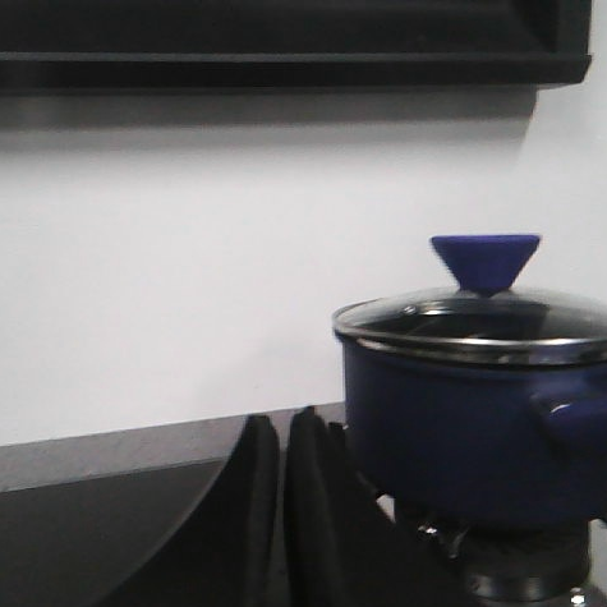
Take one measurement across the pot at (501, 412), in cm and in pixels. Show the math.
Physical span ≈ 14.2 cm
Edges: (497, 236), (533, 527)
Apparent span = sqrt((533 - 497)^2 + (527 - 236)^2) = 293 px
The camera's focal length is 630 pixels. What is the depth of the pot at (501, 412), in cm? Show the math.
Distance from the camera = focal length * physical span / apparent span = 630 * 14.2 / 293 = 30.5 cm
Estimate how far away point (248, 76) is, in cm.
49.6
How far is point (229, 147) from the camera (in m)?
0.566
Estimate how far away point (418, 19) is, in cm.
54.5
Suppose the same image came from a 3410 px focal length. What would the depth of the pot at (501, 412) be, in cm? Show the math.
Distance from the camera = focal length * physical span / apparent span = 3410 * 14.2 / 293 = 165.3 cm
